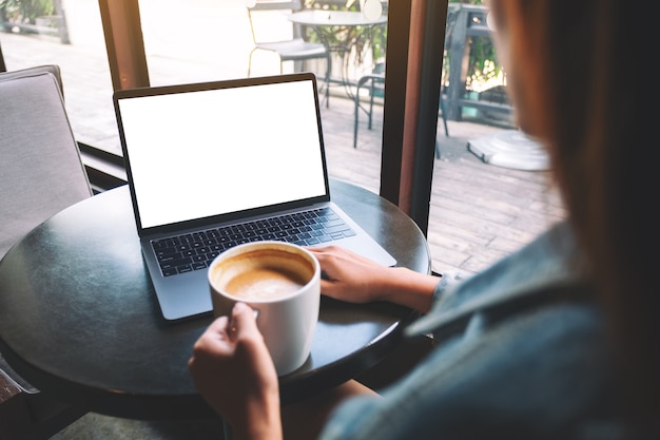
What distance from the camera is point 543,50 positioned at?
12.6 inches

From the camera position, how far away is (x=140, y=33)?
203 centimetres

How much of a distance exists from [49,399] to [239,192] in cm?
55

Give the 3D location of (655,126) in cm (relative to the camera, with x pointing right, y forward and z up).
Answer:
(17, 28, 5)

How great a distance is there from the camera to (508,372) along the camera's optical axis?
328 mm

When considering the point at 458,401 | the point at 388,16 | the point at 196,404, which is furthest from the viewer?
the point at 388,16

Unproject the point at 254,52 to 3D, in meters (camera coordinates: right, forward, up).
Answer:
(-0.36, 2.59, 0.81)

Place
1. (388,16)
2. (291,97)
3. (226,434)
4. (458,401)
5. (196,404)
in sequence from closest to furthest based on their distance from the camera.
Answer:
1. (458,401)
2. (196,404)
3. (226,434)
4. (291,97)
5. (388,16)

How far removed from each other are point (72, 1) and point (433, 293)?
8.94 ft

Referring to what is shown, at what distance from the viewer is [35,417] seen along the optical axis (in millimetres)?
1025

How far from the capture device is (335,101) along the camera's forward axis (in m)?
3.63

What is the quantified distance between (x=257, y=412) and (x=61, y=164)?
1155mm

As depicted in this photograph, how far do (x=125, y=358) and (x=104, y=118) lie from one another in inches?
109

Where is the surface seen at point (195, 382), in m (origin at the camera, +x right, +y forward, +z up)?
(-0.15, 0.59, -0.18)

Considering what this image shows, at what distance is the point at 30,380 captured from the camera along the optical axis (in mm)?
683

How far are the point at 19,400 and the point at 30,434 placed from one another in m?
0.09

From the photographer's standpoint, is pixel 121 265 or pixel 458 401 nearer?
pixel 458 401

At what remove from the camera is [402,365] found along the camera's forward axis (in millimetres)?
1530

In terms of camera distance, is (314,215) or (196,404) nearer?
(196,404)

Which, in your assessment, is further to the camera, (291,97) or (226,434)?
(291,97)

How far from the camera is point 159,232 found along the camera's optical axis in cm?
95

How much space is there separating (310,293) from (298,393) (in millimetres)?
139

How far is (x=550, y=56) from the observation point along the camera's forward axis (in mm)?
318
